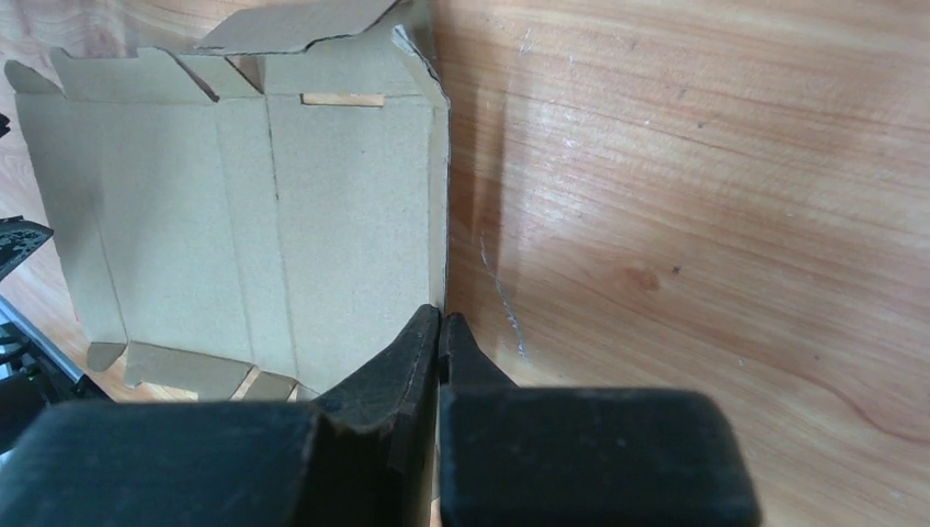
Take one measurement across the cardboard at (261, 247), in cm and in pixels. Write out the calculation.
Actual size ~ 15.2 cm
Opposite edges: (214, 30), (292, 390)
Size in pixels = sqrt((292 - 214)**2 + (390 - 30)**2) = 368 px
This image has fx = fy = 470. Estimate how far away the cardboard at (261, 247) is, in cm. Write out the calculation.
Depth = focal length * actual size / size in pixels = 470 * 15.2 / 368 = 19.4 cm
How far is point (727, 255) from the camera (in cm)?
11.0
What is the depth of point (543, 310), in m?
0.142
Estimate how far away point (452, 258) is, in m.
0.154
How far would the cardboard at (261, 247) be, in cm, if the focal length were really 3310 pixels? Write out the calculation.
Depth = focal length * actual size / size in pixels = 3310 * 15.2 / 368 = 136.7 cm
